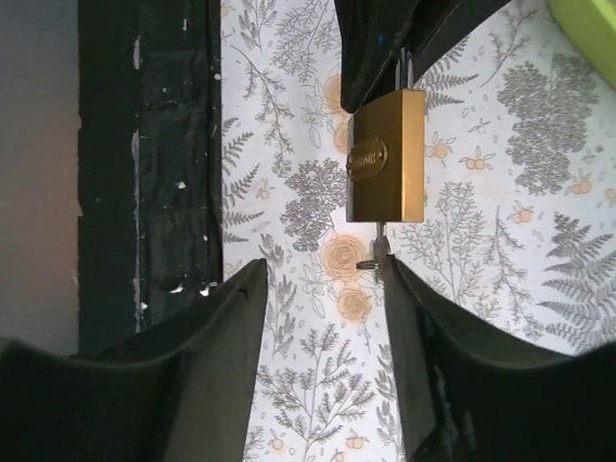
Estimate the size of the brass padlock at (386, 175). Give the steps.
Actual size ≈ 4.4 cm
Edge pixels: (386, 94), (386, 221)
Size in pixels = 221 − 94 = 127 px
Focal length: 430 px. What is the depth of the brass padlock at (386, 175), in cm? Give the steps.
Depth = focal length × actual size ÷ size in pixels = 430 × 4.4 ÷ 127 = 14.9 cm
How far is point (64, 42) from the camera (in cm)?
39.2
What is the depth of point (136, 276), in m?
0.379
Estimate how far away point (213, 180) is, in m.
0.386
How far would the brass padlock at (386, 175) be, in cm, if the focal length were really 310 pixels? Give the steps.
Depth = focal length × actual size ÷ size in pixels = 310 × 4.4 ÷ 127 = 10.7 cm
